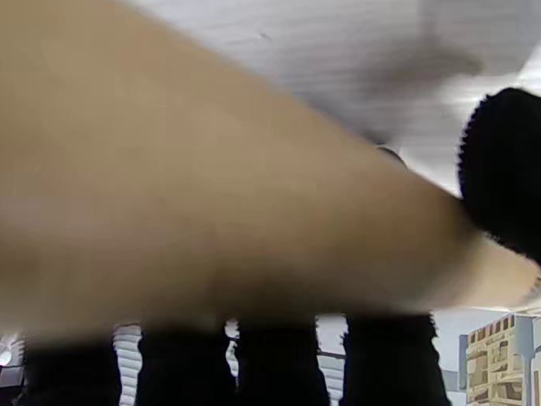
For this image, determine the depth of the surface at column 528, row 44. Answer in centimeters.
9.5
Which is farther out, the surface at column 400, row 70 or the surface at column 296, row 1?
surface at column 400, row 70
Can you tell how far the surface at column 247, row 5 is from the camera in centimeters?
8.5
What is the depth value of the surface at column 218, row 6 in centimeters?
8.4
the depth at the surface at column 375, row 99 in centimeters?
11.5
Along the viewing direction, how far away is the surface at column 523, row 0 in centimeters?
8.4
